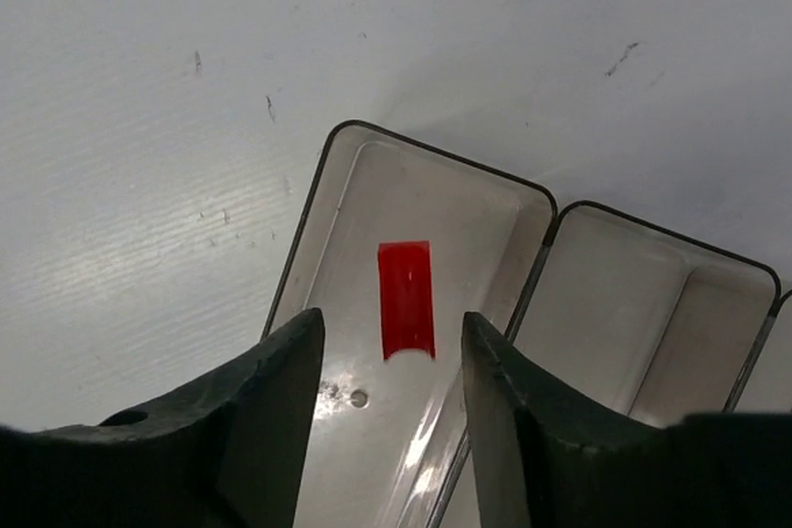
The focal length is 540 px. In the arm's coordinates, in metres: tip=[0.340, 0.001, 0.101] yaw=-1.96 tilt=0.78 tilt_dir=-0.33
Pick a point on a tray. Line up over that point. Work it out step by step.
Tray: pixel (436, 154)
Spot straight below the gripper: (395, 314)
Gap right in the picture ~ 0.011 m
Gap up in the picture ~ 0.055 m
Picture right, in the arm's axes = (cos(yaw), sin(yaw)) = (cos(-1.96), sin(-1.96)) = (-0.379, -0.925)
Picture up, in the arm's axes = (-sin(yaw), cos(yaw)) = (0.925, -0.379)
Move = gap right * picture right + gap up * picture up = 0.011 * (-0.379, -0.925) + 0.055 * (0.925, -0.379) = (0.047, -0.031) m
Goal = tip + move = (0.340, 0.001) + (0.047, -0.031) = (0.387, -0.030) m
Length of the move = sqrt(0.047**2 + (-0.031)**2) = 0.056 m
Lined up already (within 0.02 m)? 0.056 >= 0.02, so no
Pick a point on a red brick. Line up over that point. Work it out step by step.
Red brick: pixel (406, 297)
Spot straight below the gripper: (395, 314)
Gap right in the picture ~ 0.003 m
Gap up in the picture ~ 0.005 m
Picture right, in the arm's axes = (cos(yaw), sin(yaw)) = (cos(-1.96), sin(-1.96)) = (-0.379, -0.925)
Picture up, in the arm's axes = (-sin(yaw), cos(yaw)) = (0.925, -0.379)
Move = gap right * picture right + gap up * picture up = 0.003 * (-0.379, -0.925) + 0.005 * (0.925, -0.379) = (0.003, -0.005) m
Goal = tip + move = (0.340, 0.001) + (0.003, -0.005) = (0.343, -0.004) m
Length of the move = sqrt(0.003**2 + (-0.005)**2) = 0.006 m
Lined up already (within 0.02 m)? 0.006 < 0.02, so yes
